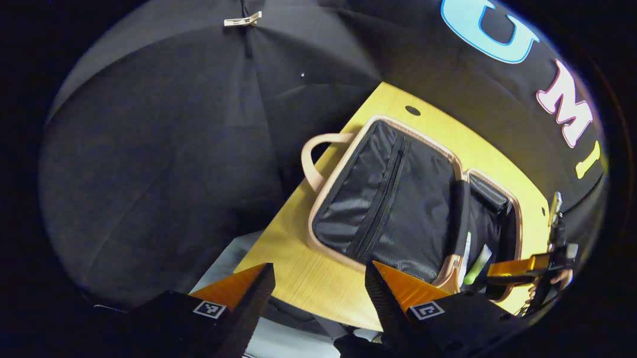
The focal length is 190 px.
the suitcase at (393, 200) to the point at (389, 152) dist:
10 cm
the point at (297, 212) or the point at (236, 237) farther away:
The point at (236, 237)
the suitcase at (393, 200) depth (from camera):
26 cm
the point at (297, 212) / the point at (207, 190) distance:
42 cm
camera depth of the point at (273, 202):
84 cm
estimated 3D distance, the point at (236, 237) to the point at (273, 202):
36 cm
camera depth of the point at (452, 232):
24 cm
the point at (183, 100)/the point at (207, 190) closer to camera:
The point at (183, 100)
